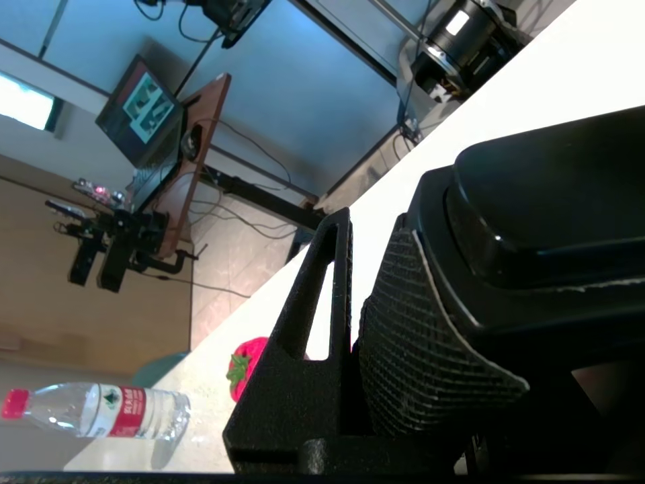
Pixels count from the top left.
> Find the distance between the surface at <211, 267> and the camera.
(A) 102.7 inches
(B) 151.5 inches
(A) 102.7 inches
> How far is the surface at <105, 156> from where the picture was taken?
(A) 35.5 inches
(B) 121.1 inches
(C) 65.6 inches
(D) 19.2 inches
(B) 121.1 inches
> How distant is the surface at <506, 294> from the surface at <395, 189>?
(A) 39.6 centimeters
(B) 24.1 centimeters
(A) 39.6 centimeters
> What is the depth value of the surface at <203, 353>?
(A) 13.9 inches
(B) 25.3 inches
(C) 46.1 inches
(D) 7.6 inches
(B) 25.3 inches
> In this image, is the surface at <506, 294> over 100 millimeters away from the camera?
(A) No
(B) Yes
(A) No
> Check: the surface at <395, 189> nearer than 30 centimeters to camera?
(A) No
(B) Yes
(A) No
